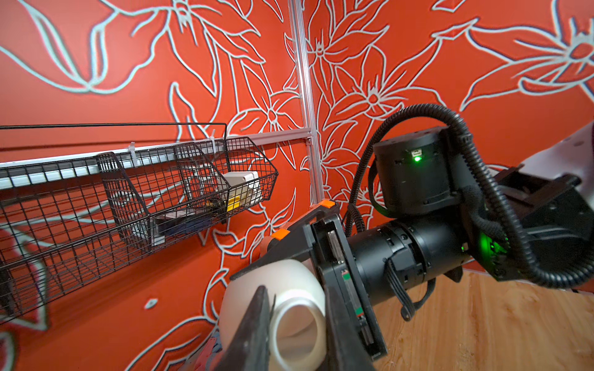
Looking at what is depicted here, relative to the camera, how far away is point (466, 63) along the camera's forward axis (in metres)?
0.503

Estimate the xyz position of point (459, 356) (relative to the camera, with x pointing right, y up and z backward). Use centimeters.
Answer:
(26.6, -27.7, -34.7)

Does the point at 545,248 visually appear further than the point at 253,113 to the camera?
No

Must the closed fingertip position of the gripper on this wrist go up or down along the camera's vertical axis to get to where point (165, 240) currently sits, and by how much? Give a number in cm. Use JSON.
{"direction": "down", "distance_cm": 3.2}

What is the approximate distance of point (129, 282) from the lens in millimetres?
363

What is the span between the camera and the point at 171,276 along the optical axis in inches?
16.42

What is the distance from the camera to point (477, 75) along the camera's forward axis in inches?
19.54

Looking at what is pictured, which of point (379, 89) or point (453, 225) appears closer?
point (453, 225)

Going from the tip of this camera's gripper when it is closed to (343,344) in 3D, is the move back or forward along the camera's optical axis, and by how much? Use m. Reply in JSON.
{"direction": "back", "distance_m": 0.031}

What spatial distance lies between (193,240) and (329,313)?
0.456m

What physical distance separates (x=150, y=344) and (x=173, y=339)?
42 millimetres

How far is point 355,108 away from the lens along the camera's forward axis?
68.5cm

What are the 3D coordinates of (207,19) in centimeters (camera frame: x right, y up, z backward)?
(-21.2, 34.1, -47.1)

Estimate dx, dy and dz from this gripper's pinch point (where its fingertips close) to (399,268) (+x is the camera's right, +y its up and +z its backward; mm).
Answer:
(76, -14, -65)

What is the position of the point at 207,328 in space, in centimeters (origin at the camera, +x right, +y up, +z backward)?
(-21.1, -31.7, -47.1)

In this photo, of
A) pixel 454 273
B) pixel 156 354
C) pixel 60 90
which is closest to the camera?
pixel 454 273

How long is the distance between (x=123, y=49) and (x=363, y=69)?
584mm

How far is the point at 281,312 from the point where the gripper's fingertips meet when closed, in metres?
0.012

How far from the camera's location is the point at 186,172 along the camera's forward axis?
434mm

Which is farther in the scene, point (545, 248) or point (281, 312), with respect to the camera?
point (545, 248)

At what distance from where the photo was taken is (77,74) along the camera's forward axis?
30.7 centimetres

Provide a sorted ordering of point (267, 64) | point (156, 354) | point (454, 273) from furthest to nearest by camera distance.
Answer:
point (267, 64) > point (156, 354) > point (454, 273)

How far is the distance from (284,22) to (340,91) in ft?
0.909

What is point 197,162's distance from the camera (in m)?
0.444

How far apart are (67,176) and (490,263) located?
0.479m

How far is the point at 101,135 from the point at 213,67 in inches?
10.37

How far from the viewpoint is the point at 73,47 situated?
0.999 feet
